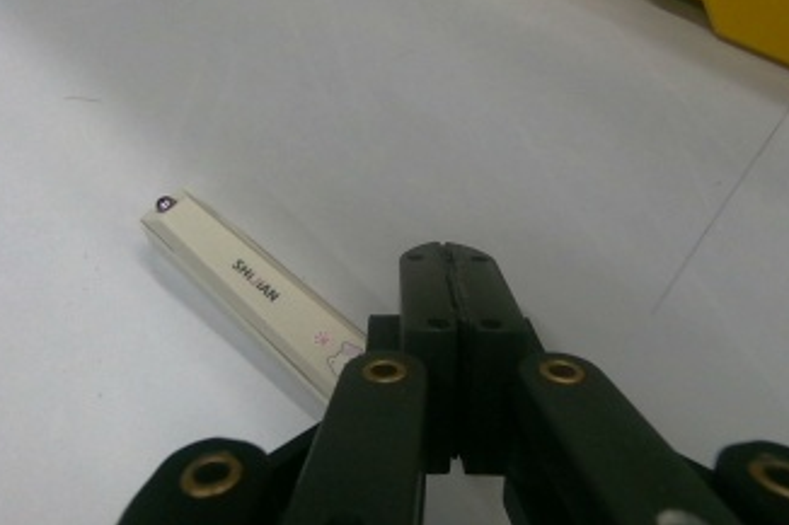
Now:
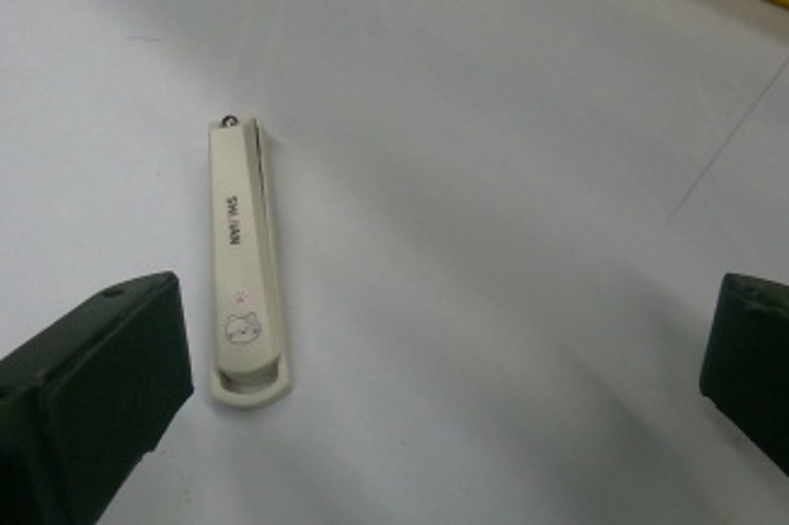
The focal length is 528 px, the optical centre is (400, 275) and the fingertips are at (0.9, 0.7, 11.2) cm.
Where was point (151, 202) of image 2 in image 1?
[76, 290]
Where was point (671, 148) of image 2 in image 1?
[656, 225]
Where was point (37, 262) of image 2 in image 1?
out of view
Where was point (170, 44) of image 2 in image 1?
[110, 105]
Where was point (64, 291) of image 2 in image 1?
out of view
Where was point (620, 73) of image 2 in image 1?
[599, 136]
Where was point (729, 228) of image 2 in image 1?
[722, 321]
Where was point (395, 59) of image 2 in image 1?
[354, 120]
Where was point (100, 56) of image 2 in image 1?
[32, 119]
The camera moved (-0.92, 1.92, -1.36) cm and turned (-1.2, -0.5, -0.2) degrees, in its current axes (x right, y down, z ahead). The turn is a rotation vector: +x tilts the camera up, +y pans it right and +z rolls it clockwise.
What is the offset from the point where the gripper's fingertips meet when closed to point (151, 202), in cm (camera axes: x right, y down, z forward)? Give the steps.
Same point in image 1: (76, 290)
Lens distortion: small
Corrected for the turn = (76, 290) rotated by (1.2, 0.5, 0.2) degrees = (82, 278)
Parallax in y = 278 - 202 = 76 px
Pixels from centre = 278 - 275 = 3 px
Depth = (focal length * move down - pixels from centre * move ahead) / parallax = (528 * 1.92 - 3 * (-1.36)) / 76 = (1013.76 - (-4.08)) / 76 = 1017.84 / 76 = 13.4 cm
Right of the camera = (x - centre x) * depth / focal length = (151 - 400) * 13.4 / 528 = -6.3 cm
Down from the camera = (y - centre y) * depth / focal length = (202 - 275) * 13.4 / 528 = -1.9 cm
Offset = (right, down, depth) - fingertips = (-6.3, -1.9, 13.4) - (0.9, 0.7, 11.2) = (-7.2, -2.6, 2.2) cm
Between the fingers? no
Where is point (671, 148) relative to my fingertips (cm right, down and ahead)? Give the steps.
Same point in image 1: (656, 225)
Lens distortion: small
Corrected for the turn = (656, 225) rotated by (1.2, 0.5, 0.2) degrees = (662, 214)
Parallax in y = 214 - 148 = 66 px
Pixels from centre = 214 - 275 = -61 px
Depth = (focal length * move down - pixels from centre * move ahead) / parallax = (528 * 1.92 - (-61) * (-1.36)) / 66 = (1013.76 - 82.96) / 66 = 930.8 / 66 = 14.1 cm
Right of the camera = (x - centre x) * depth / focal length = (671 - 400) * 14.1 / 528 = 7.2 cm
Down from the camera = (y - centre y) * depth / focal length = (148 - 275) * 14.1 / 528 = -3.4 cm
Offset = (right, down, depth) - fingertips = (7.2, -3.4, 14.1) - (0.9, 0.7, 11.2) = (6.3, -4.1, 2.9) cm
Between the fingers? no
